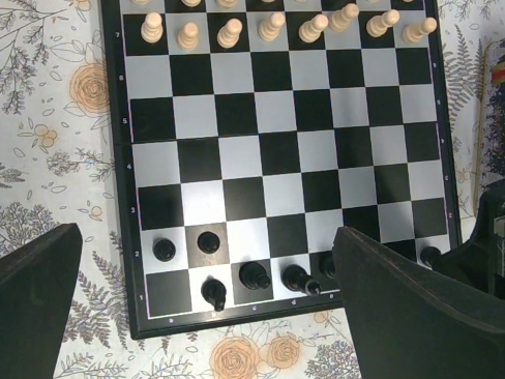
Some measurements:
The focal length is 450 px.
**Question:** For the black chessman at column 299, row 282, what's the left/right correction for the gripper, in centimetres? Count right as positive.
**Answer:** +6.4

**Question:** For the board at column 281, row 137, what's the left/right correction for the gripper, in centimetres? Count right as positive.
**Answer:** +5.4

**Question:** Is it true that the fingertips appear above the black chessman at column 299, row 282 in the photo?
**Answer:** yes

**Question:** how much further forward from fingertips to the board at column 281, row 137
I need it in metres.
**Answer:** 0.165

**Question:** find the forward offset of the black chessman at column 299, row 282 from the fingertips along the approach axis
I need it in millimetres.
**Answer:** 69

